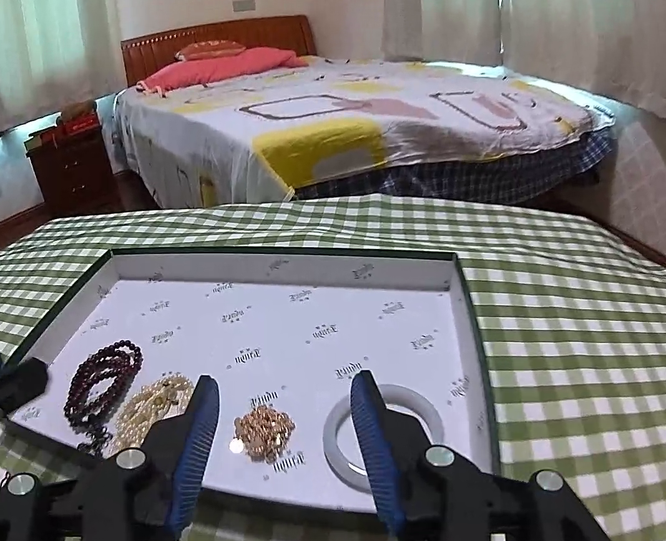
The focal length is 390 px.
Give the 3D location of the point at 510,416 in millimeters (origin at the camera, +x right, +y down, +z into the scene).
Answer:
(116, 90, 213)

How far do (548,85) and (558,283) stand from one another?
1439mm

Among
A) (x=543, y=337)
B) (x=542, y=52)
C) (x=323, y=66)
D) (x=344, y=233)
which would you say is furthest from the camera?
(x=323, y=66)

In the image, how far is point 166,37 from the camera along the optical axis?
1.973m

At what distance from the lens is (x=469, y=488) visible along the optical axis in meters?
0.066

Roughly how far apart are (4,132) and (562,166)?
2.764m

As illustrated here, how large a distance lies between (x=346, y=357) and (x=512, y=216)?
34.9 centimetres

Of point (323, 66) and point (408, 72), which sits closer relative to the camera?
point (408, 72)

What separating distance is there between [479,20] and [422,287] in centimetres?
168.1

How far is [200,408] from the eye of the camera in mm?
95

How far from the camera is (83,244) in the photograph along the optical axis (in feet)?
1.390

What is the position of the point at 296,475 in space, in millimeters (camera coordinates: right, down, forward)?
(-18, 112, 187)

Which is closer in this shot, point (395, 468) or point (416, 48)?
point (395, 468)

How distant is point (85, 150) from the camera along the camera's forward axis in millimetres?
1726

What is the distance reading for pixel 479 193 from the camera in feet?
2.695

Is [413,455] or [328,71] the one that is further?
[328,71]

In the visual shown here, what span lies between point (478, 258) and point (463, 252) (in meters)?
0.016

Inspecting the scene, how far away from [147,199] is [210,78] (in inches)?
29.87

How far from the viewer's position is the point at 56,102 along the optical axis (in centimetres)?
169.9

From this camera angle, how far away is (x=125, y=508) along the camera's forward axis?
0.054 metres

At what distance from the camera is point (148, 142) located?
3.703 ft

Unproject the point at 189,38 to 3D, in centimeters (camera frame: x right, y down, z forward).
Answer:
(-88.7, -155.8, 206.2)

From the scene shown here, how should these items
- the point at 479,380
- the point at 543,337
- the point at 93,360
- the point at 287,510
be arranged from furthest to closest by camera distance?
the point at 543,337 → the point at 93,360 → the point at 479,380 → the point at 287,510
